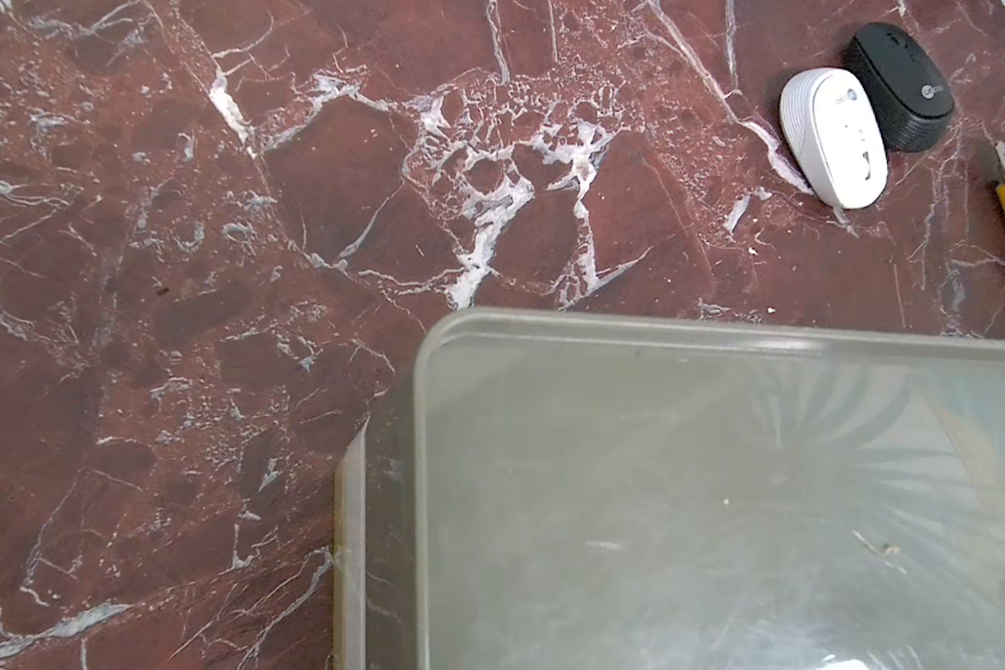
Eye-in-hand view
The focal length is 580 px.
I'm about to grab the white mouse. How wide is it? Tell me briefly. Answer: Looks like 57 millimetres.
